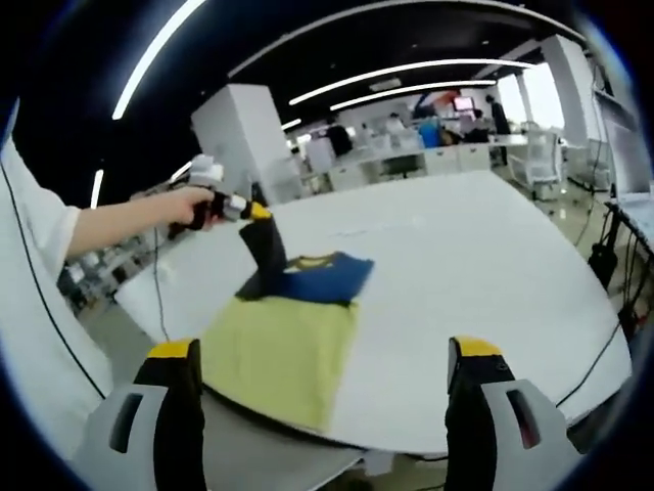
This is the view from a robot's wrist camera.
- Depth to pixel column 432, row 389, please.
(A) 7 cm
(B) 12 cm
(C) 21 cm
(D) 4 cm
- (C) 21 cm
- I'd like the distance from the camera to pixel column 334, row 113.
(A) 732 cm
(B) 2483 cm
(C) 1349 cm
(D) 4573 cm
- (A) 732 cm
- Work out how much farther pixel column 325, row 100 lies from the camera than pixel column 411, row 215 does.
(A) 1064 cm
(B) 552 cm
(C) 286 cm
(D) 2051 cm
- (B) 552 cm
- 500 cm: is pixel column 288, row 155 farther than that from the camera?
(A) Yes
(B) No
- (B) No
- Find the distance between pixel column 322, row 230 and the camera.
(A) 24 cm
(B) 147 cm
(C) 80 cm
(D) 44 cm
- (C) 80 cm
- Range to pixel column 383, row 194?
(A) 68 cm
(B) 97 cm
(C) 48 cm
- (B) 97 cm
